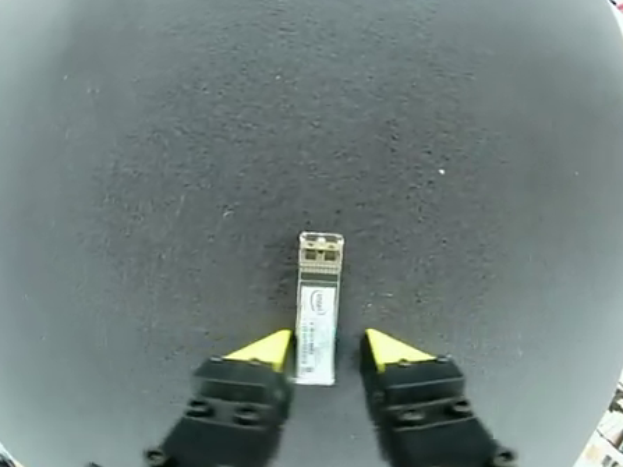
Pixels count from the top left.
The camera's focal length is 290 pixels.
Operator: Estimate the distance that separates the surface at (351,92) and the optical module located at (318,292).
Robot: 7.4 cm
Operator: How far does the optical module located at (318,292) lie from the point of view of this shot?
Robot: 9.7 cm
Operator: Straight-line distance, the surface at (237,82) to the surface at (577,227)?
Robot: 17.3 cm
